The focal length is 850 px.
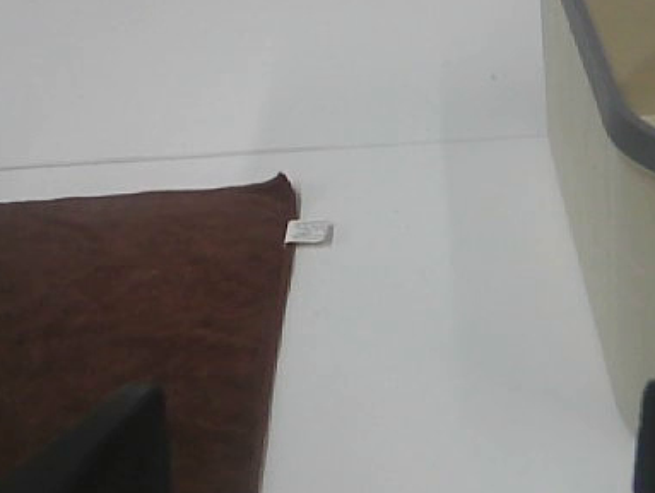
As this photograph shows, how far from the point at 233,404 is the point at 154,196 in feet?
0.680

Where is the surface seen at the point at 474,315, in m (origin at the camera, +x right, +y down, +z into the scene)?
(0.090, 0.043, 0.520)

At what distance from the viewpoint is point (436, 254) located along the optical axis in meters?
0.562

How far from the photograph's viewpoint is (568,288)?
525 mm

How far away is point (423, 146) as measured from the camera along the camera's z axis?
0.647 metres

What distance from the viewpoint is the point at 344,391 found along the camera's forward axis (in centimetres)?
49.3

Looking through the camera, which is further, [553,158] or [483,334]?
[553,158]

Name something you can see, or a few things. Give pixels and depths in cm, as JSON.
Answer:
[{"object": "tag", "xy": [306, 235], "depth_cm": 58.6}]

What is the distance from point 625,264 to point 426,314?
0.567 feet

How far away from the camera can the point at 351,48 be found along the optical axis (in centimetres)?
76.2

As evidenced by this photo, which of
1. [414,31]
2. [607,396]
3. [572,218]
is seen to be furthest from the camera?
[414,31]

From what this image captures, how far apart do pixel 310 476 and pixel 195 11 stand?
0.537 metres

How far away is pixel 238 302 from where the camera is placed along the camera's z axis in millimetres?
550

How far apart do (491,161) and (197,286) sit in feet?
0.758

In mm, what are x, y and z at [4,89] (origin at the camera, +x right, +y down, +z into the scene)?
(-281, -137, 776)

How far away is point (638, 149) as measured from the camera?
12.78 inches

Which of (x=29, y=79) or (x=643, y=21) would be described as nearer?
(x=643, y=21)

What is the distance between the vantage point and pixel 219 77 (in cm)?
75.1
